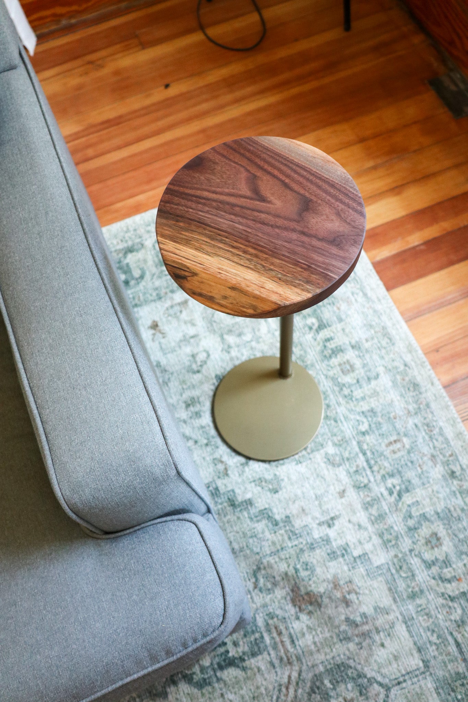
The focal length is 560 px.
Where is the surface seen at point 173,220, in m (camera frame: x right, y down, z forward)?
(-0.10, -0.21, 0.91)

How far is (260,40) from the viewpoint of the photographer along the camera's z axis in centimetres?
196

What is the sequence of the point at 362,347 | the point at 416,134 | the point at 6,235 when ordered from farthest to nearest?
1. the point at 416,134
2. the point at 362,347
3. the point at 6,235

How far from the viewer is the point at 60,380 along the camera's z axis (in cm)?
82

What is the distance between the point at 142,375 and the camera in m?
0.82

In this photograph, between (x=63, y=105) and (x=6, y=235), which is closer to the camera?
(x=6, y=235)

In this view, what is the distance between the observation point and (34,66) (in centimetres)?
203

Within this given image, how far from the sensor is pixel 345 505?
1.25 meters

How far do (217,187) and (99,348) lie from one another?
1.09ft

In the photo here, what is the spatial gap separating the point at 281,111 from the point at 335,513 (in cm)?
128

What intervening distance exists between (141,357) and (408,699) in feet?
2.77

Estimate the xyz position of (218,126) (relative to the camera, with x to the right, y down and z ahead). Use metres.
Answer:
(-0.05, -0.73, 1.82)

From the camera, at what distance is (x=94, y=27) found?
6.84 ft

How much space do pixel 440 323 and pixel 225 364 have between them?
0.57m

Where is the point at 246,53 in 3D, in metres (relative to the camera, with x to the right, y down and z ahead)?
(0.04, -1.03, 1.95)

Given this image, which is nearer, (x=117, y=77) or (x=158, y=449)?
(x=158, y=449)

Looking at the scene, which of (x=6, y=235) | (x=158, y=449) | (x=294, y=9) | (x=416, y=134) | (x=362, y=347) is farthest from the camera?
(x=294, y=9)

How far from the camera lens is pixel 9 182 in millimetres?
970

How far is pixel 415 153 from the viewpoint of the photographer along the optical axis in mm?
1691

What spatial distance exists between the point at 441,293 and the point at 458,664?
86 cm

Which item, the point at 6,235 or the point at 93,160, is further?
the point at 93,160

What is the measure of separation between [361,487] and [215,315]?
0.57 metres

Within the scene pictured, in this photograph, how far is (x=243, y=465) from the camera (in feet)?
4.31
